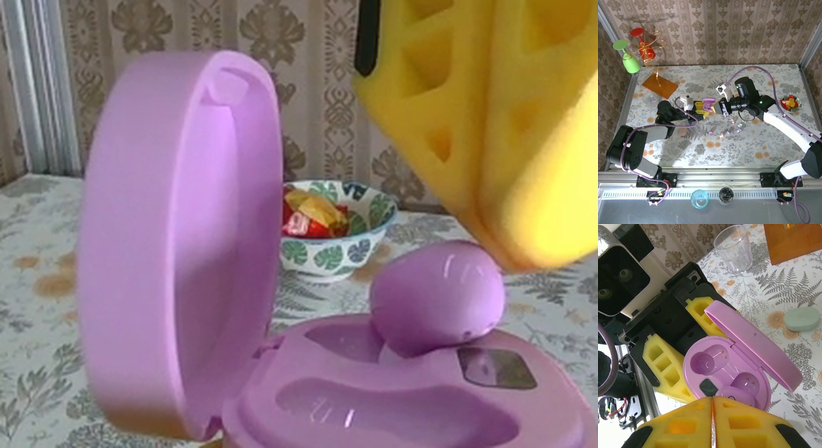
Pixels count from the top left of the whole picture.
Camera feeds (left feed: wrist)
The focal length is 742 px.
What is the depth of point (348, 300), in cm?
57.0
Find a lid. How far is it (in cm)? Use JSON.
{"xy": [170, 251], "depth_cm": 5.9}
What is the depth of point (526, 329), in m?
0.542
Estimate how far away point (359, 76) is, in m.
0.119
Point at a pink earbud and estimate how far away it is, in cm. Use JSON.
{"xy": [435, 293], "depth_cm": 9.4}
